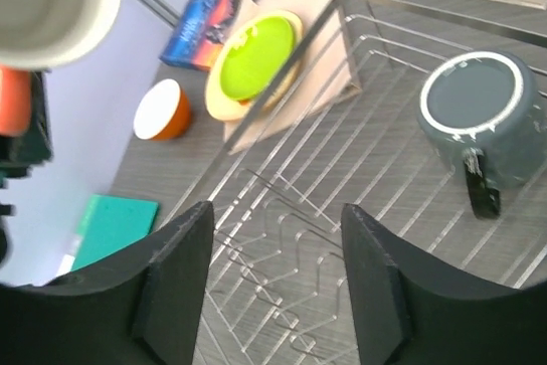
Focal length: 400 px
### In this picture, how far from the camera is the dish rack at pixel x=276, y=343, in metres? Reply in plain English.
The camera is separated from the dish rack at pixel x=276, y=343 by 0.431 m.

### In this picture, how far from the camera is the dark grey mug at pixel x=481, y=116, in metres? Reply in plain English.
The camera is separated from the dark grey mug at pixel x=481, y=116 by 0.278 m.

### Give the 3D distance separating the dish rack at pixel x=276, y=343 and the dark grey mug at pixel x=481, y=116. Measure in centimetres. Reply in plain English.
The Euclidean distance from the dish rack at pixel x=276, y=343 to the dark grey mug at pixel x=481, y=116 measures 31.4 cm.

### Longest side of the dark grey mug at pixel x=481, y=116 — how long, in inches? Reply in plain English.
At full length, the dark grey mug at pixel x=481, y=116 measures close to 4.6 in.

